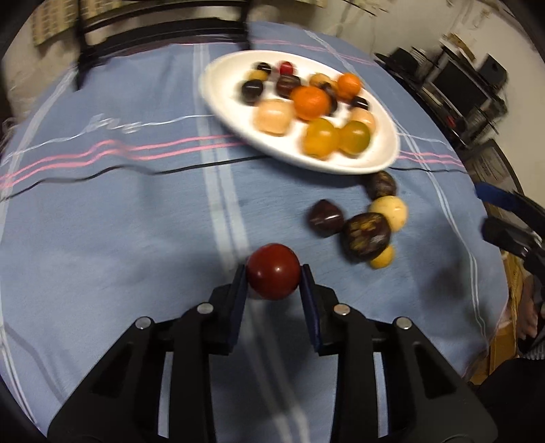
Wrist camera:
Q1. Compute the depth of the loose fruits @ 366,234 in camera coordinates. Give it in cm.
A1. 15.3 cm

Q2. What is the depth value of the spot at pixel 152,218? Give it in cm.
A2. 14.4 cm

Q3. Is the gap between the camera and the red fruit @ 273,270 smaller than 5 cm? (Y/N)
A3. N

Q4. Figure out whether the spot at pixel 441,192 or the spot at pixel 164,245 is nearer the camera.
A4. the spot at pixel 164,245

Q5. How far would I have to move to get from the red fruit @ 273,270 to the loose fruits @ 366,234 in a straight line? Give it in cm.
A5. 8.7 cm

